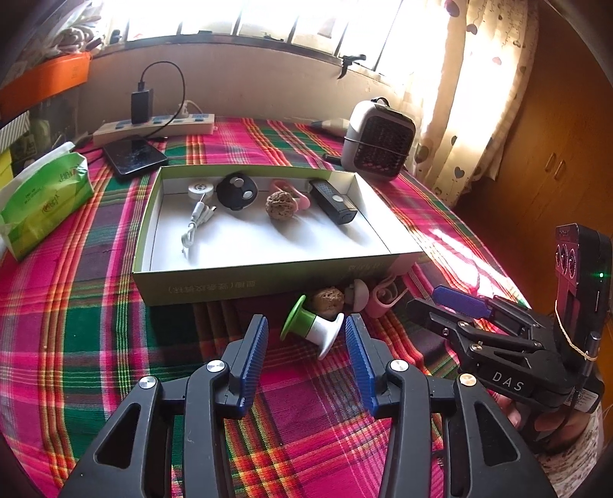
Query: Taking the power strip as reference, does the small heater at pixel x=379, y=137 lie to the right or left of it in the picture?
Result: right
Query: To bring the black remote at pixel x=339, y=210 to the power strip, is the motion to the right or to the left in the image?
Result: left
Query: To get to the black remote, does the power strip need to travel up or down in the frame?
Result: down
Query: Measured from the camera's view, what's the offset of the pink clip at pixel x=305, y=204 from the power strip at pixel x=199, y=123 in left/right, up/down and forward/back?
Result: right by 19.5 cm / down by 18.9 cm / back by 9.2 cm
Query: Does the black remote have a width smaller than 6 cm? Yes or no?
Result: yes
